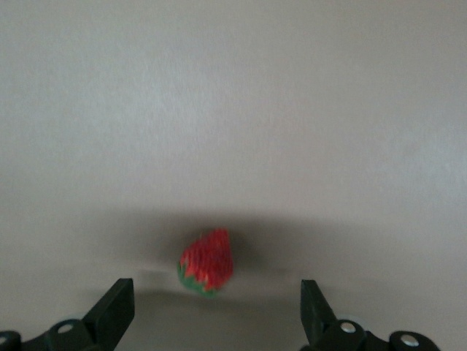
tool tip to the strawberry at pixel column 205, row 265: 1.6 cm
